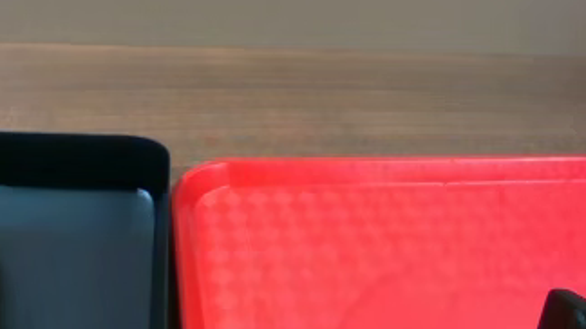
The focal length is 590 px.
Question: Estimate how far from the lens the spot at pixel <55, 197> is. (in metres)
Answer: 0.368

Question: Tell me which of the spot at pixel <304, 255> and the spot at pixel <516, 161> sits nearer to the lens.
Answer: spot at pixel <304, 255>

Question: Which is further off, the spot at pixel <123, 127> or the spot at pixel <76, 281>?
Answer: spot at pixel <123, 127>

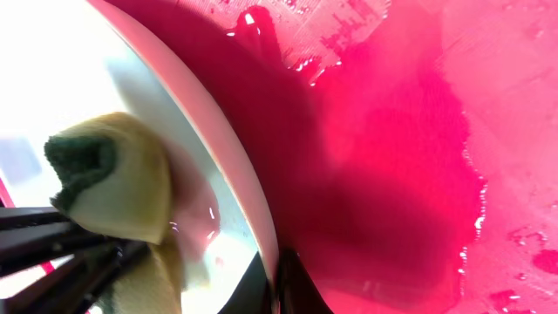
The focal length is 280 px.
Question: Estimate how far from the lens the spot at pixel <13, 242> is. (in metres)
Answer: 0.085

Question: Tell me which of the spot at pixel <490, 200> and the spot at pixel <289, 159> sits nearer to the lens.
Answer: spot at pixel <490, 200>

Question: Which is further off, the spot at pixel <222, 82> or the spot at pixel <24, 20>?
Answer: spot at pixel <24, 20>

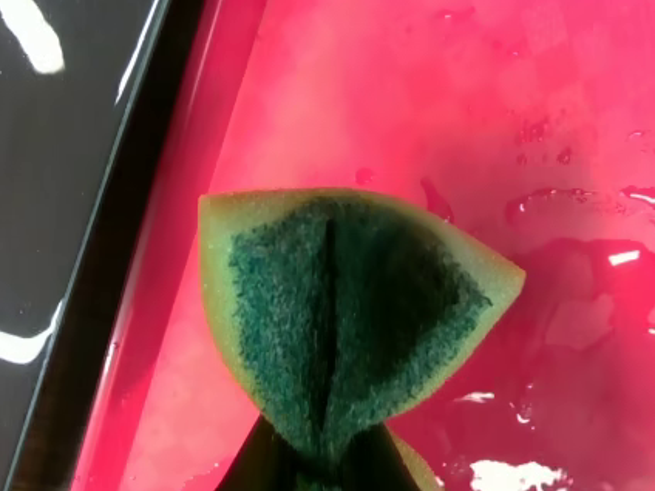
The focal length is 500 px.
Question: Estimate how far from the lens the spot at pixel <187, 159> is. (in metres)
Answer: 0.135

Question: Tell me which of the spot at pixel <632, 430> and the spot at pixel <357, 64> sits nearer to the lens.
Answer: spot at pixel <357, 64>

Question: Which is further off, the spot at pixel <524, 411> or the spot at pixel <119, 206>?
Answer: spot at pixel <524, 411>

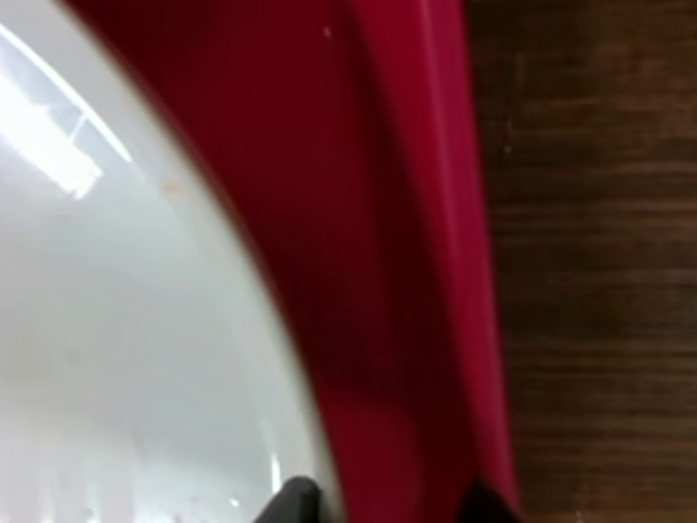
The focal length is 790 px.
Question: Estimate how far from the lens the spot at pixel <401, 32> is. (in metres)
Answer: 0.090

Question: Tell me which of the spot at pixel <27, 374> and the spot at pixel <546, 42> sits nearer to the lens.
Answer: spot at pixel <546, 42>

